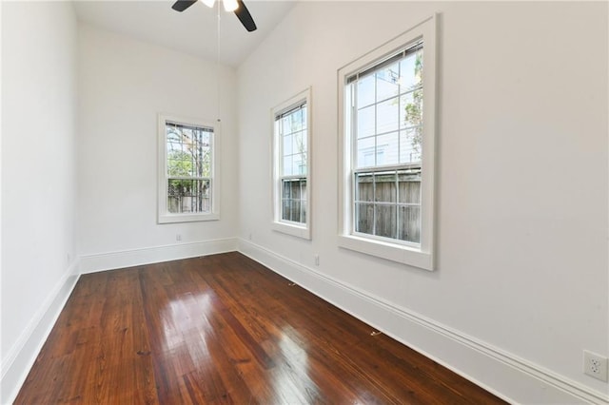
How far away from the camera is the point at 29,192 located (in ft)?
6.07

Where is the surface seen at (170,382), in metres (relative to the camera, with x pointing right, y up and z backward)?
(-0.81, -1.10, -1.59)

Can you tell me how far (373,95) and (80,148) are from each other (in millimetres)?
4002

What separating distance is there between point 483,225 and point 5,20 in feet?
9.96

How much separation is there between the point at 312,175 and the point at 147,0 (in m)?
2.96

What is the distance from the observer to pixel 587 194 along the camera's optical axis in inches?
48.4

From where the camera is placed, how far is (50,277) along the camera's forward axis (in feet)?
7.82

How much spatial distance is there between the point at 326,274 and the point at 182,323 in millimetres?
1441

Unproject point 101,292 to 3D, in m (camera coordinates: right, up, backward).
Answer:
(-2.36, -1.04, -3.05)

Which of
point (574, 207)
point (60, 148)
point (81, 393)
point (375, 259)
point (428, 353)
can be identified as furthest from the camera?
point (60, 148)

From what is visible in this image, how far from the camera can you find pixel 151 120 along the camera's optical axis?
4.19 metres

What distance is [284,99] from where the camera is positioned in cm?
354

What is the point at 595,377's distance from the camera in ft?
3.99

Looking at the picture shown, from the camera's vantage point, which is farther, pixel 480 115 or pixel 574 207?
pixel 480 115

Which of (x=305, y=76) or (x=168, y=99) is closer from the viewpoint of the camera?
(x=305, y=76)

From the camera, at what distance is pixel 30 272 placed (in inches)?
74.0

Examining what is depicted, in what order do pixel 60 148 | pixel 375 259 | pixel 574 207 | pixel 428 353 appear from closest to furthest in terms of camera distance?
pixel 574 207
pixel 428 353
pixel 375 259
pixel 60 148

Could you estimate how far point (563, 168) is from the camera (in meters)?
1.29

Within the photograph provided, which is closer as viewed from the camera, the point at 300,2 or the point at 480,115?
the point at 480,115

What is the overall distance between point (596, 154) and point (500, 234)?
55cm

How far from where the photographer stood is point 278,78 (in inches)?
145

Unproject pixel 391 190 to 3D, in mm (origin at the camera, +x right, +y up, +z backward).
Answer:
(751, 103, -2266)

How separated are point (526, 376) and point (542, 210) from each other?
0.90 m
